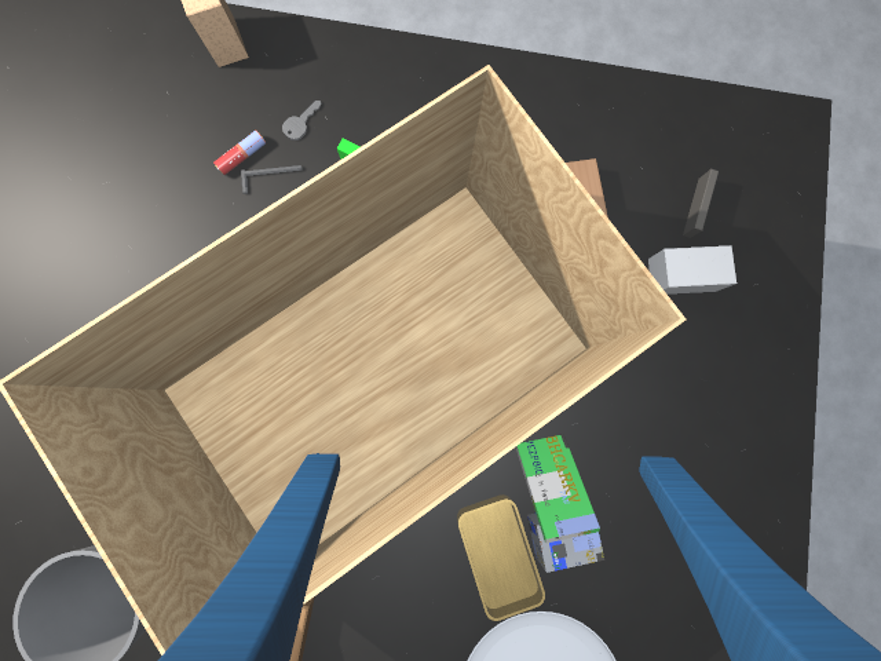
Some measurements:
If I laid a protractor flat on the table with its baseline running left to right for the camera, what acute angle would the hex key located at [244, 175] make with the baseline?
7°
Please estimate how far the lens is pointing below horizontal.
82°
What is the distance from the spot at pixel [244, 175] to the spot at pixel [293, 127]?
0.066 m
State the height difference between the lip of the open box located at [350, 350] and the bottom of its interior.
0.176 m
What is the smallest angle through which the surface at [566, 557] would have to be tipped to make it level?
0°
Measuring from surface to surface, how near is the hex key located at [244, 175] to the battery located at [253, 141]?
0.006 m
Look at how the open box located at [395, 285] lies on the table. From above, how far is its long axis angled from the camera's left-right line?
35°
